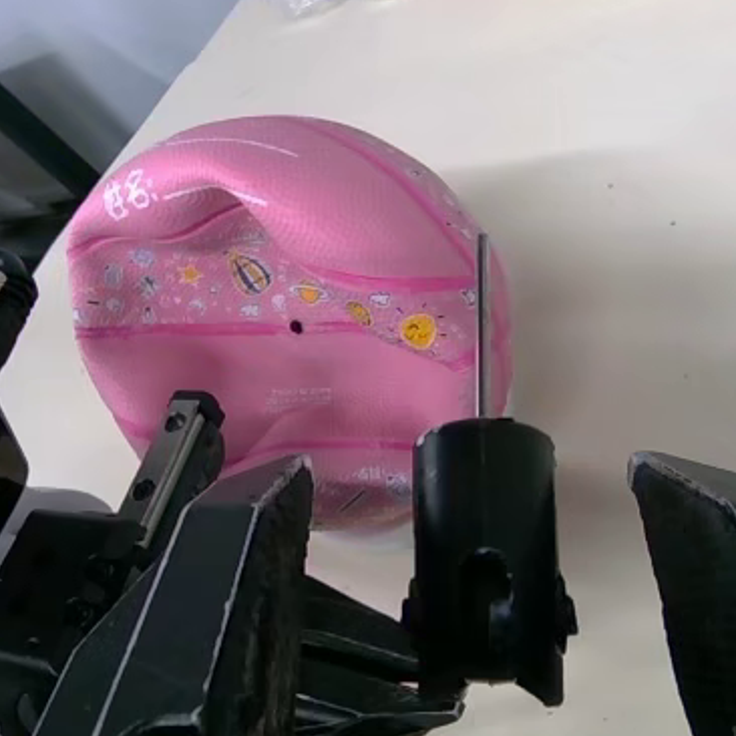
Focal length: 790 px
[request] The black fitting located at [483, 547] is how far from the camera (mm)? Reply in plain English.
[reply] The range from the camera to the black fitting located at [483, 547] is 97mm.
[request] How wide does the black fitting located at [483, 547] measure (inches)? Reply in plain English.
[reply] To fit around the black fitting located at [483, 547], the fingers should spread 0.7in.
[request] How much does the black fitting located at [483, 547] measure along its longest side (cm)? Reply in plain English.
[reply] Along its longest axis, the black fitting located at [483, 547] measures 3.3cm.
